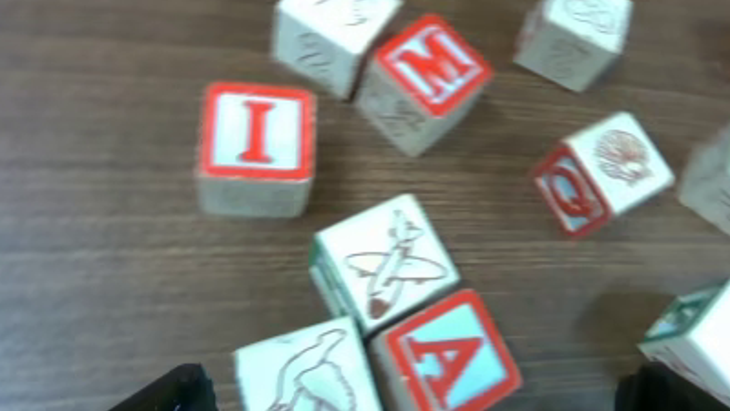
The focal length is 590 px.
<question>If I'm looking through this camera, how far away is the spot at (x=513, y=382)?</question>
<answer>0.160 metres</answer>
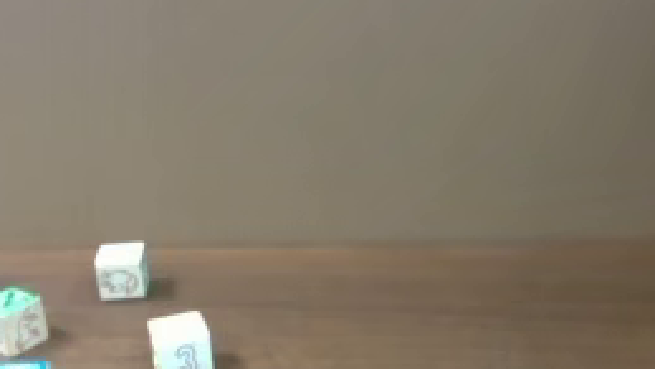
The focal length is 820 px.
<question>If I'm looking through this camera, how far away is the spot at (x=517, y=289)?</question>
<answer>0.553 metres</answer>
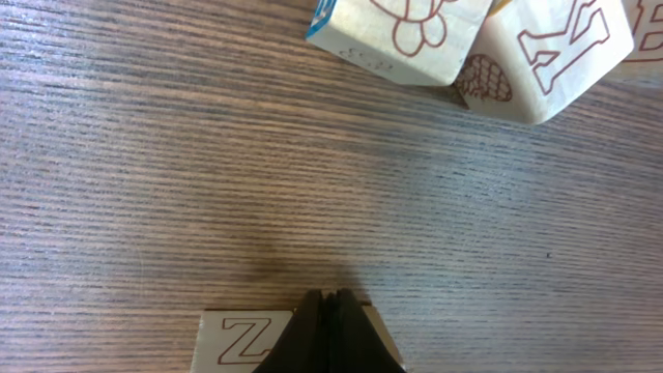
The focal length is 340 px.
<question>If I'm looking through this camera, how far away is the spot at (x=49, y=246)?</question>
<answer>0.095 metres</answer>
